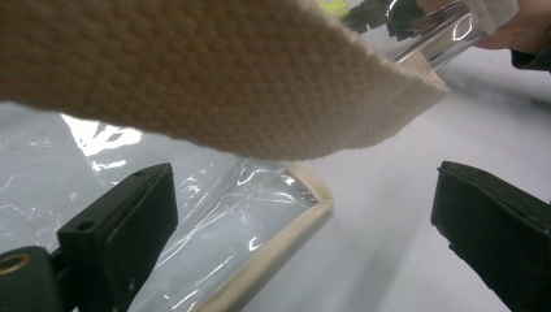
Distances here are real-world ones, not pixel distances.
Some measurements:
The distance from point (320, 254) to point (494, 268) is 10.1 cm.
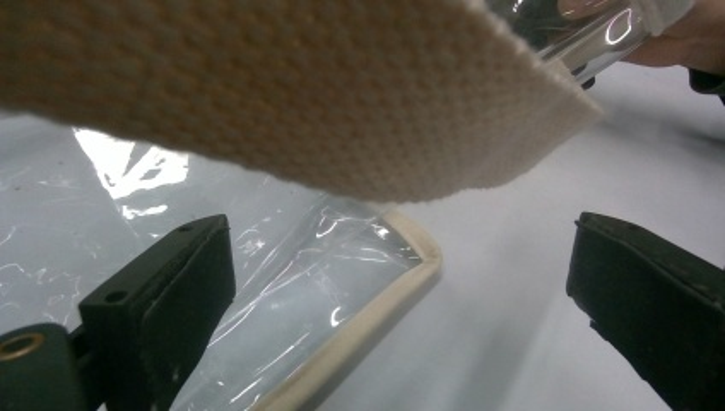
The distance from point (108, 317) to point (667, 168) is 37.0 cm.
